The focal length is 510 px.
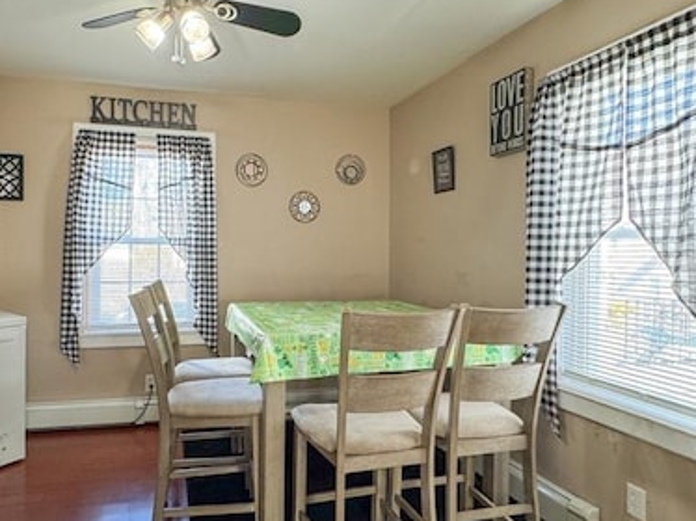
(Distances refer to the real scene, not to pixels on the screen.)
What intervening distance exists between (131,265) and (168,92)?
1264mm

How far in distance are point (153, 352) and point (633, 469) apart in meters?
1.90

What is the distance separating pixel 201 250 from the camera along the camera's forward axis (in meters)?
3.53

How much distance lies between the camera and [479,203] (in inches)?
116

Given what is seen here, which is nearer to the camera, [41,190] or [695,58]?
[695,58]

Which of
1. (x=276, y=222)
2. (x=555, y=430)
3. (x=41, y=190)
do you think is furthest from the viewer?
(x=276, y=222)

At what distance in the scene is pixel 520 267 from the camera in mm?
2618

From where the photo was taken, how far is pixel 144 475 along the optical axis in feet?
8.68

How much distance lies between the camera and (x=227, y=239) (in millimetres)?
3682

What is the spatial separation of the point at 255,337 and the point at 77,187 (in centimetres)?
201

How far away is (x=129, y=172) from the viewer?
3368 millimetres

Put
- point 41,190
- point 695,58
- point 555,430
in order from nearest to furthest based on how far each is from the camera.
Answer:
point 695,58
point 555,430
point 41,190

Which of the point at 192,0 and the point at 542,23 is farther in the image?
the point at 542,23

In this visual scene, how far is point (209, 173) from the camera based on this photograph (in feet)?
11.7

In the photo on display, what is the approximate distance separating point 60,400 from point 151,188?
1.60m

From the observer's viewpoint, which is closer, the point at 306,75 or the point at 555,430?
the point at 555,430

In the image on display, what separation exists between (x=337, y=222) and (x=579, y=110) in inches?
81.9

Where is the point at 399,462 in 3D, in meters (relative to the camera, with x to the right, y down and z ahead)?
(0.17, 0.71, 1.78)

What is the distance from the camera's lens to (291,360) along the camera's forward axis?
1947mm

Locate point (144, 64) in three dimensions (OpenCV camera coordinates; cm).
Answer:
(-127, -121, 300)

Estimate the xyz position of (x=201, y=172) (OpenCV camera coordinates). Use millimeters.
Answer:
(-1066, -633, 3538)

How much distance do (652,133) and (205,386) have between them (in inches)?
78.8

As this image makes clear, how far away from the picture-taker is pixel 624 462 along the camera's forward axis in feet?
6.71
